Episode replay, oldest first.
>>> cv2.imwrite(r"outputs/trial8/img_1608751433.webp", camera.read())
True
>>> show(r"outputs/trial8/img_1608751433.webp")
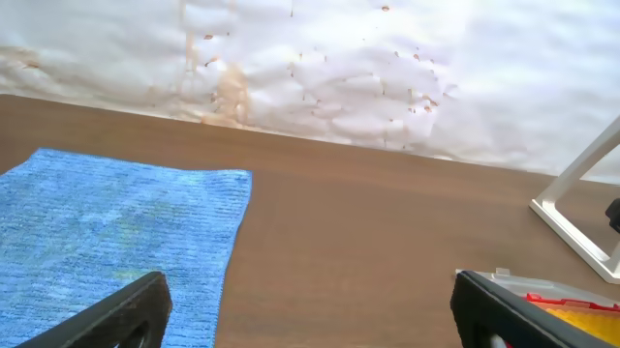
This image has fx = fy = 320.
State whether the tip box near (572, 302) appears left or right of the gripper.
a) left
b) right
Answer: b
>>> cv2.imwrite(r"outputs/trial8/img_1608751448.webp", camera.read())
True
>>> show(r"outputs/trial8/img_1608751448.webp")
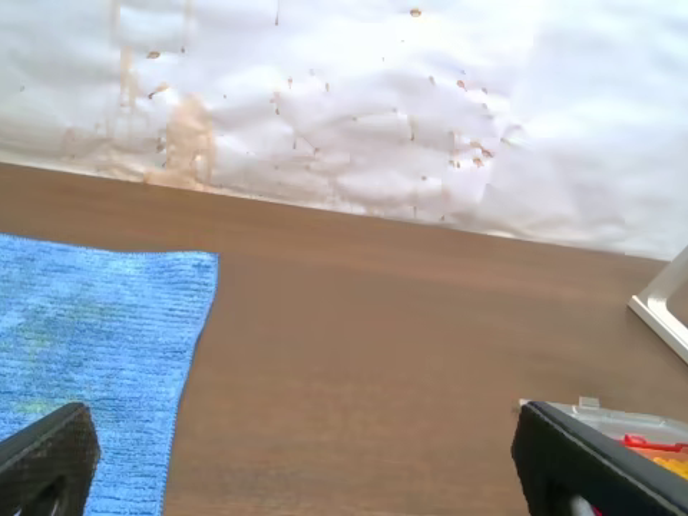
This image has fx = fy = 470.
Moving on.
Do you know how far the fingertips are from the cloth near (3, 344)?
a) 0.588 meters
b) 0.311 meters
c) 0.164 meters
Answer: b
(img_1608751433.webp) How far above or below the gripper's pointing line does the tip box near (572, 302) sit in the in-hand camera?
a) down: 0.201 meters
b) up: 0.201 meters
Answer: a
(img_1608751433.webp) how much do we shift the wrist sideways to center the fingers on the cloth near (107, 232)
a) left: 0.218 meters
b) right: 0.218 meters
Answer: a
